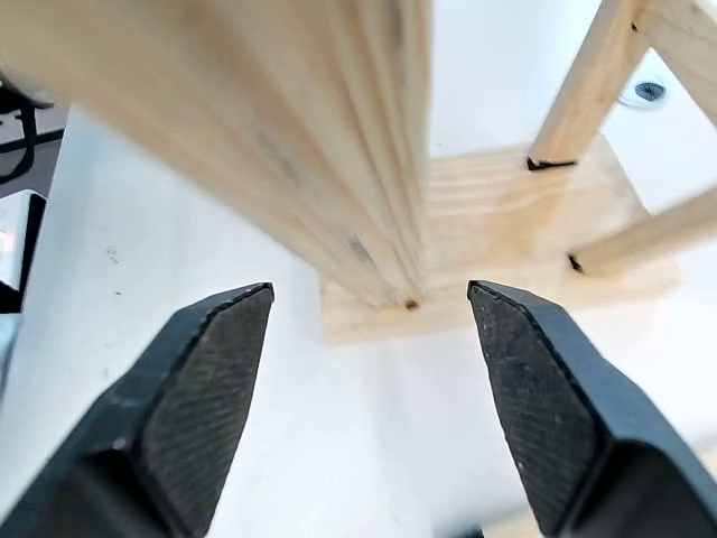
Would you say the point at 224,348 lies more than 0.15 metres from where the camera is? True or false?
false

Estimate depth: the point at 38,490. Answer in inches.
Roughly 2 inches.

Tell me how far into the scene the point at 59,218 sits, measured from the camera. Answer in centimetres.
Estimated at 31 centimetres.

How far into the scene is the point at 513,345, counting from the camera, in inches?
That's 3 inches.

